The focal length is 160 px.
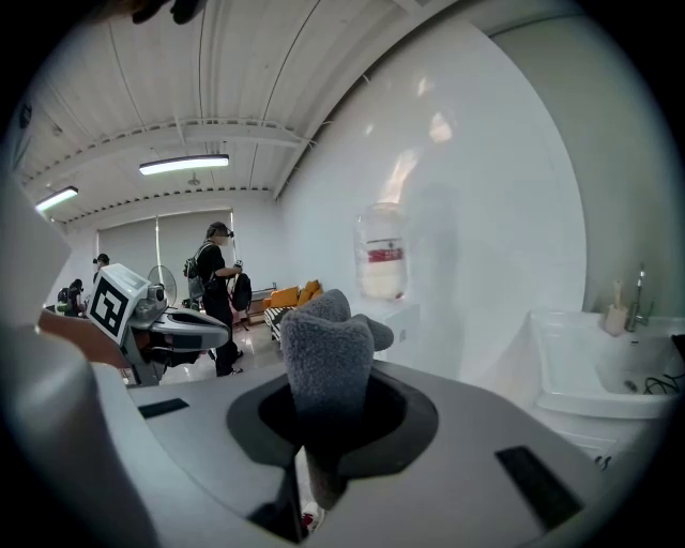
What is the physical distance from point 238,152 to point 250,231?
1654 millimetres

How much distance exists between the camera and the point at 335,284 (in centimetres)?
181.4

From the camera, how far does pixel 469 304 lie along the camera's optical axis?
2.324 feet

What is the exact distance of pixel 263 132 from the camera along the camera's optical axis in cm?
146.7

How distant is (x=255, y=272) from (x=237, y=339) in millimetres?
1462

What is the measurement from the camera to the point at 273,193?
3235mm

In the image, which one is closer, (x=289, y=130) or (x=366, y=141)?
(x=366, y=141)

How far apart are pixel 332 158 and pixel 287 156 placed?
1.191 meters

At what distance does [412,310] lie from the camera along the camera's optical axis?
75.7cm

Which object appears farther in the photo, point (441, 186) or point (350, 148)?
point (350, 148)

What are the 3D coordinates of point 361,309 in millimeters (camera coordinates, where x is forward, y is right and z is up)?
(763, 92, -172)

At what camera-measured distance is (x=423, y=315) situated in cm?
95.3

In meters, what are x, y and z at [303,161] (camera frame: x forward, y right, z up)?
(2.156, -0.591, 1.738)

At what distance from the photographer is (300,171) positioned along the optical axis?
7.507 feet

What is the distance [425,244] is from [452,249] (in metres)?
0.166

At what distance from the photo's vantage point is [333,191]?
162.1cm

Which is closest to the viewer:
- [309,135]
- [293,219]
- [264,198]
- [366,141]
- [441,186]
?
[441,186]
